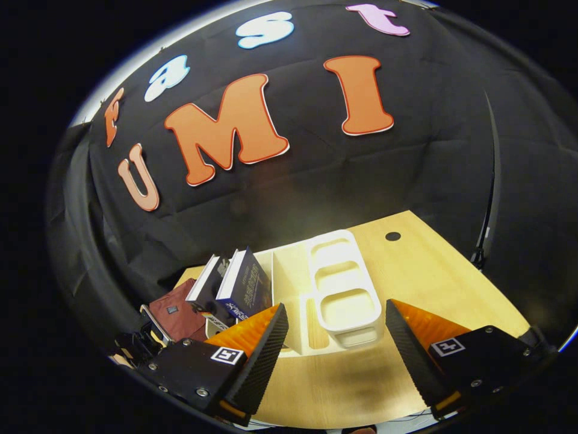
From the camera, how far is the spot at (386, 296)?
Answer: Somewhere near 390 millimetres.
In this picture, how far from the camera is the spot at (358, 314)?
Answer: That's 259 millimetres.
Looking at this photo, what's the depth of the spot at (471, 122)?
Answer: 351 millimetres, roughly.
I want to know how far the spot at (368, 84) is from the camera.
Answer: Around 369 millimetres.
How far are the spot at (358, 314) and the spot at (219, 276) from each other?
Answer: Looks like 282 millimetres.
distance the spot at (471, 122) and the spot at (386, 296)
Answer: approx 708 millimetres
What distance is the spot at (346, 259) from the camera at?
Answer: 350 millimetres or so.
